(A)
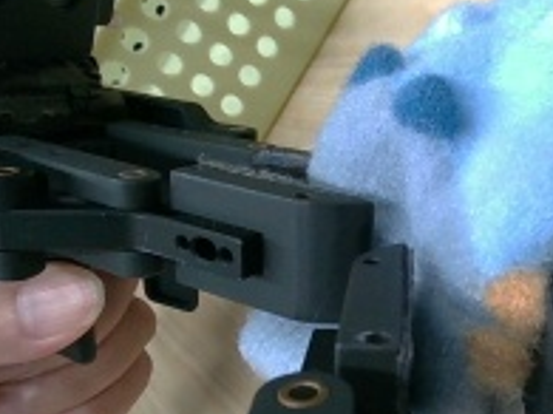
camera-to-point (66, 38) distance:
19.7 centimeters.
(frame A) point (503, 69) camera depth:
9.3 centimeters.
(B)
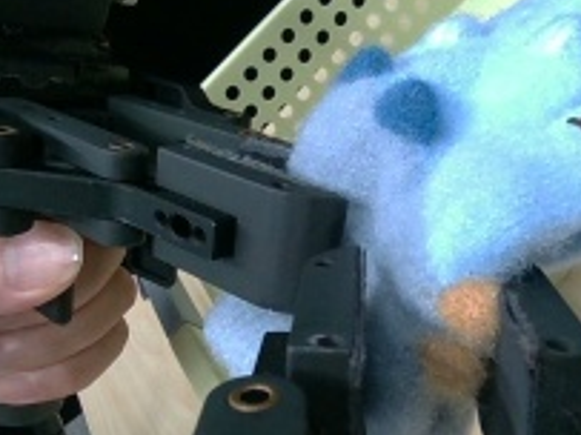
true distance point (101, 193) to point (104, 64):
7.7 centimeters.
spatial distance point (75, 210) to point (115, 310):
7.8 centimeters.
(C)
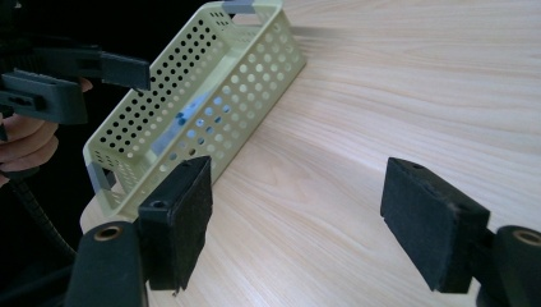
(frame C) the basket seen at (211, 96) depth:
28.5 centimeters.
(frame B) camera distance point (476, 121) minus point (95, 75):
-7.7 centimeters.
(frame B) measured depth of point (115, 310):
20.3 centimeters.
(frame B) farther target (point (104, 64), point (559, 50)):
Point (104, 64).
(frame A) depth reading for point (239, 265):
11.6 centimeters.
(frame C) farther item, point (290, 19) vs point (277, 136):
Point (290, 19).
